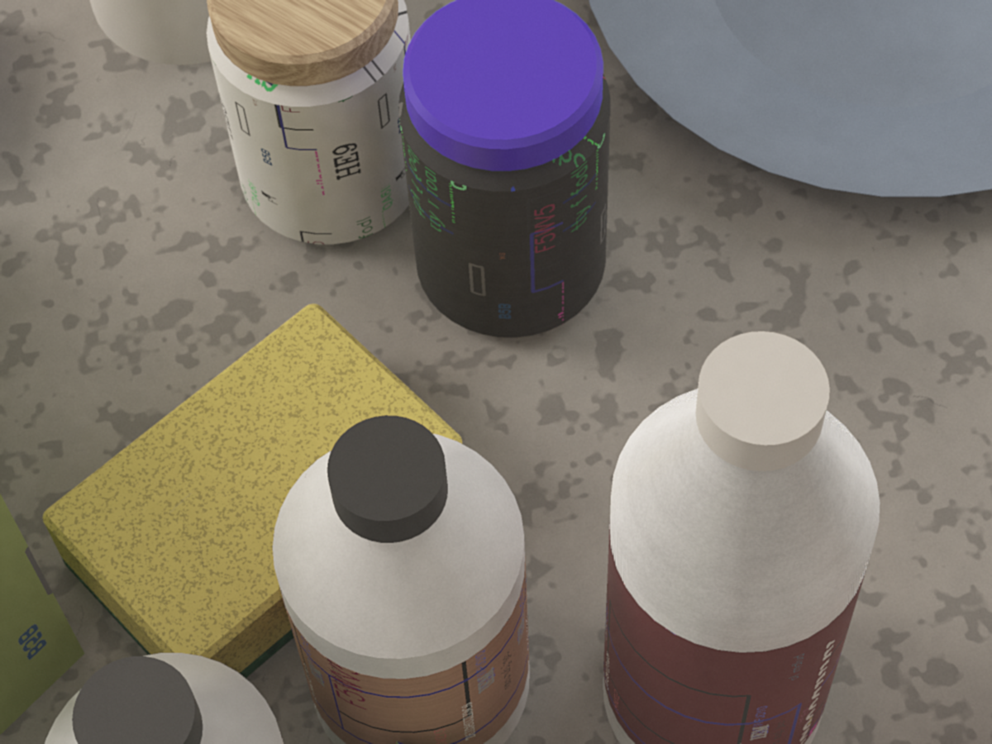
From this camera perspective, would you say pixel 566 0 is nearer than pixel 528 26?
No

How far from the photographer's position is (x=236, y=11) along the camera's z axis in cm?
64.7

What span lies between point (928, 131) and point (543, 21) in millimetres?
173

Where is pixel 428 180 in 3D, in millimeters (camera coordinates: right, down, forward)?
(-21, -59, 637)

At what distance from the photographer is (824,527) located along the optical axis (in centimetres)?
50.2

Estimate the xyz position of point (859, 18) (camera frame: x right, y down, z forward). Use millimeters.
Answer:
(134, -131, 766)

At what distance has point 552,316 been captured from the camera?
2.275 ft

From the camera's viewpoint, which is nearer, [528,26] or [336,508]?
[336,508]

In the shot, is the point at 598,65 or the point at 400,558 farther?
the point at 598,65

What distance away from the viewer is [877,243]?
72.1 centimetres

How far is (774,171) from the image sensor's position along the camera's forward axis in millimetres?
717

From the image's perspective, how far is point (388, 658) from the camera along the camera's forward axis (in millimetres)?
543

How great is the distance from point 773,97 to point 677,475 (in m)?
0.28

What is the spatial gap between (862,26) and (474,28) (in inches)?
7.70

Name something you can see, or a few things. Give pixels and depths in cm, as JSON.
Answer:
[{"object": "sponge", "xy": [223, 493], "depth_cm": 64.1}, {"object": "bottle", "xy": [407, 589], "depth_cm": 53.5}]

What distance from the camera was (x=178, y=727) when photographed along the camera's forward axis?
503mm

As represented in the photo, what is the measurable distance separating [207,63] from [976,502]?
0.32 meters

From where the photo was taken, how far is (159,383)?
0.70 meters
